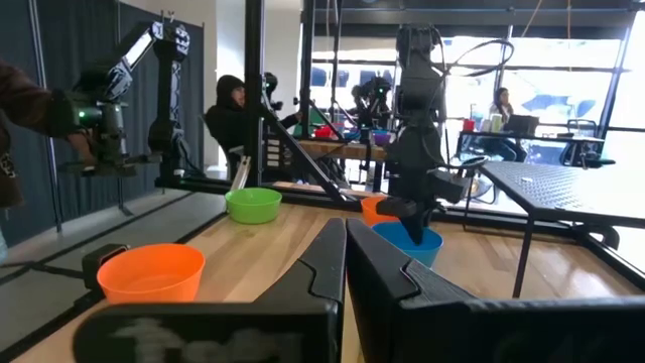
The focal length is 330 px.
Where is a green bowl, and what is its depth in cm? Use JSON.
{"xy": [252, 202], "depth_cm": 72.7}
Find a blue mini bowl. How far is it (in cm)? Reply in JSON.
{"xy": [390, 230], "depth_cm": 53.8}
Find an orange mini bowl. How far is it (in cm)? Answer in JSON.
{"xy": [153, 273], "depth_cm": 43.6}
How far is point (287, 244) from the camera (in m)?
0.590
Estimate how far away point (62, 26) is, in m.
2.204
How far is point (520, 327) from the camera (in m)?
0.035
